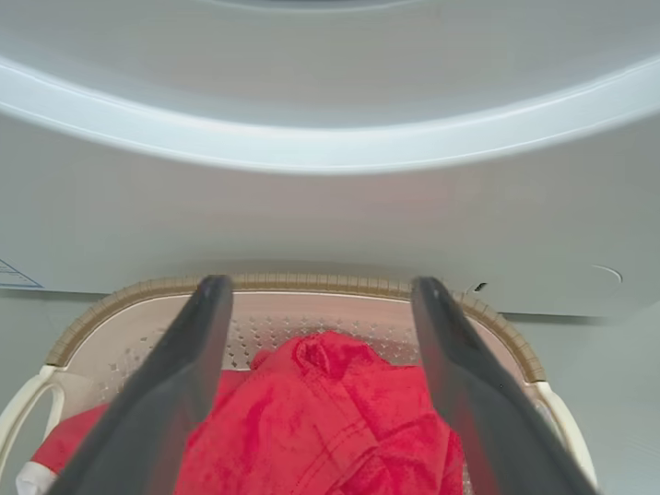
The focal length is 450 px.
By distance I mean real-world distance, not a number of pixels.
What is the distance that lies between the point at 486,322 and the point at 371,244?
8.4 cm

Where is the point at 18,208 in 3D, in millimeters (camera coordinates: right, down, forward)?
(-182, -22, 257)

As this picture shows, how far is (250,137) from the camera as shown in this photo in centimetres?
21.5

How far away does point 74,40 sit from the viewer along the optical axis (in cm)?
17.3

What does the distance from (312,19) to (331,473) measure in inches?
9.02

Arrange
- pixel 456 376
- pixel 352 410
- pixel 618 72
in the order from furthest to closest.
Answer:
pixel 352 410
pixel 618 72
pixel 456 376

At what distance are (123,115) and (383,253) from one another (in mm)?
180

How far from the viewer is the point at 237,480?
0.858 feet

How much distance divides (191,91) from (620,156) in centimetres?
20.0

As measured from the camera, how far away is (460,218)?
0.263m

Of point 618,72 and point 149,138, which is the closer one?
point 618,72

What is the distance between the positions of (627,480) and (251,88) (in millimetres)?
412

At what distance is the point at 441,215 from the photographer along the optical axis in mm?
259

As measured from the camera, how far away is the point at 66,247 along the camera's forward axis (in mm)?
307

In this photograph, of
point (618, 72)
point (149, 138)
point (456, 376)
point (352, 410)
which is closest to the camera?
point (456, 376)

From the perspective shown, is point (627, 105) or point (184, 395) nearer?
point (184, 395)

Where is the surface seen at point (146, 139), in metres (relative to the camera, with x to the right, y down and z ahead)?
(-0.086, -0.050, 0.206)

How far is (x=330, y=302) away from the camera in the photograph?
29.3 cm

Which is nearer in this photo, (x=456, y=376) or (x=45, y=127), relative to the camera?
(x=456, y=376)

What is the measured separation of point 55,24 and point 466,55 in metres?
0.164

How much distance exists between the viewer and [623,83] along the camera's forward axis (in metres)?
0.174

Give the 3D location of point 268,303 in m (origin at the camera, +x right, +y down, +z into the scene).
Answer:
(-0.040, 0.038, 0.297)

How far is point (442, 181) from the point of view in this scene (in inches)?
8.88
